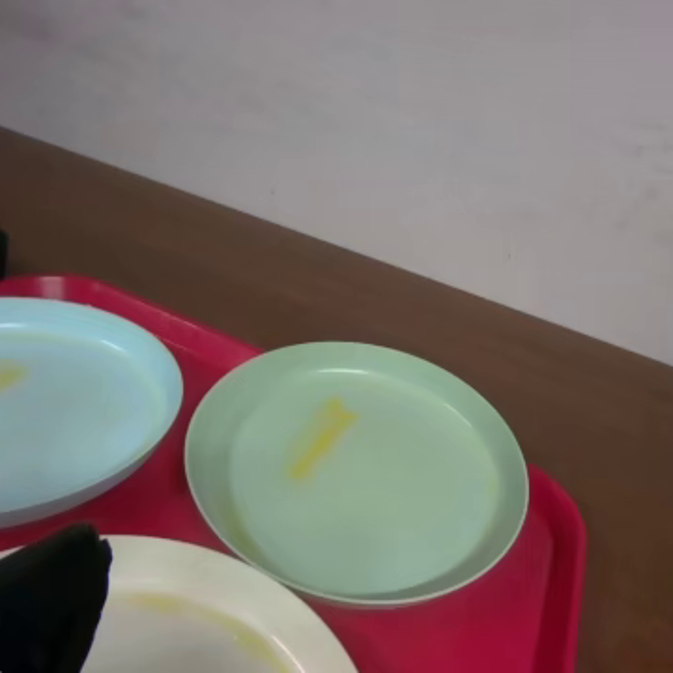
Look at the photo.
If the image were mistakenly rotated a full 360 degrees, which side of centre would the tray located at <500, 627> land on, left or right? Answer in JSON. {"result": "right"}
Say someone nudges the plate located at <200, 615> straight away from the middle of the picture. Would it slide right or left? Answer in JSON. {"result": "left"}
